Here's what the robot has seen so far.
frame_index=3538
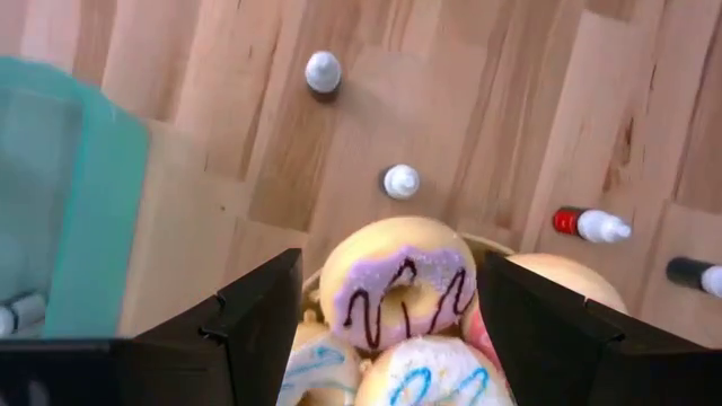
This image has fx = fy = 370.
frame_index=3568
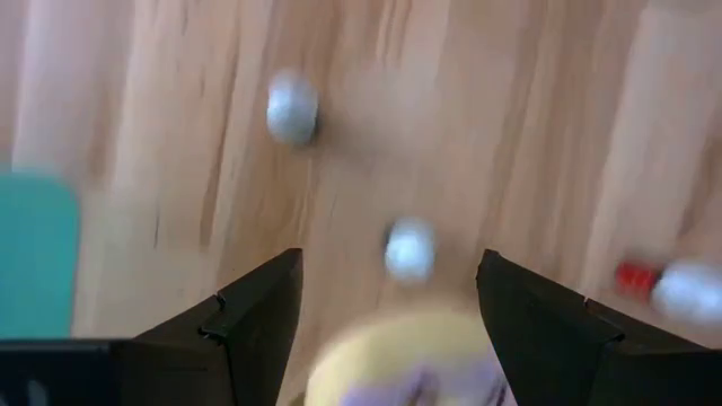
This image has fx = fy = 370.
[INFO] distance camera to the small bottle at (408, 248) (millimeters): 127
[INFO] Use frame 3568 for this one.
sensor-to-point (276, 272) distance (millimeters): 86
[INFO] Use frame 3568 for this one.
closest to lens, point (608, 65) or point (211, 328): point (211, 328)
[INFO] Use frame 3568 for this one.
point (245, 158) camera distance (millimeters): 164
